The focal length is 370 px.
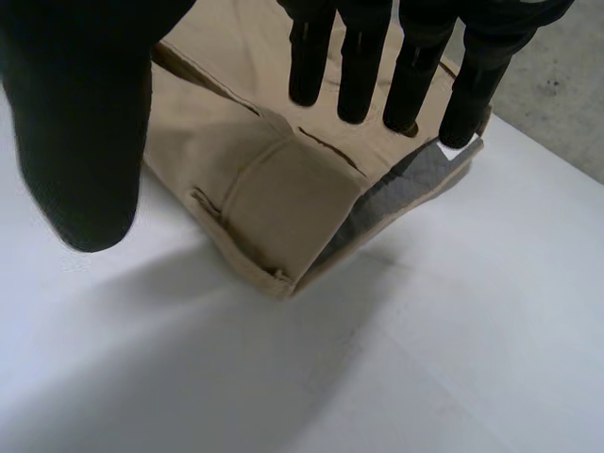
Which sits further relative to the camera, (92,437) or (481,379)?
(481,379)

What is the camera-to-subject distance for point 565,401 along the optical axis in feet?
0.590

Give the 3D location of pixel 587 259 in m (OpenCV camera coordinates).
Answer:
(0.235, 0.029, 0.300)

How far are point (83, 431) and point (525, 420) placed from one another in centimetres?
17.4

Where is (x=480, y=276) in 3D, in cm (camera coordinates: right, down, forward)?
(11.2, 3.3, 22.8)

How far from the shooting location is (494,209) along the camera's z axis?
0.304m

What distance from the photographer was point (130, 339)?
5.05 inches

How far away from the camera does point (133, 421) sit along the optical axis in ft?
0.371

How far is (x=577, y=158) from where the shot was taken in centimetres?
53.6

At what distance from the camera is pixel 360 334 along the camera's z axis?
0.163 meters

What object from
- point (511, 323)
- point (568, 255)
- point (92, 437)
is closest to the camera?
point (92, 437)

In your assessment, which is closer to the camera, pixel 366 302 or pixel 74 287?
pixel 74 287

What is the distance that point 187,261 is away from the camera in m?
0.154

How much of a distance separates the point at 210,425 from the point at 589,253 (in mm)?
334

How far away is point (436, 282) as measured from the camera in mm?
209

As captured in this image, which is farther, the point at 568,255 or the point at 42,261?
the point at 568,255

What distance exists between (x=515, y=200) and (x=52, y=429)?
0.360m

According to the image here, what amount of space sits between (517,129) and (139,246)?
0.591 m

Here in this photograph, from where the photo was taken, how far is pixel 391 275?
0.656 ft

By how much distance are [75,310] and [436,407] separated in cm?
14.3

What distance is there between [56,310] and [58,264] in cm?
1.8

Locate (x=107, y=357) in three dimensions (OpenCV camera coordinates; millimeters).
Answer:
(-64, 44, 122)

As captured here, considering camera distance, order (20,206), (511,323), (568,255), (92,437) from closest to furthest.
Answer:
(92,437)
(20,206)
(511,323)
(568,255)
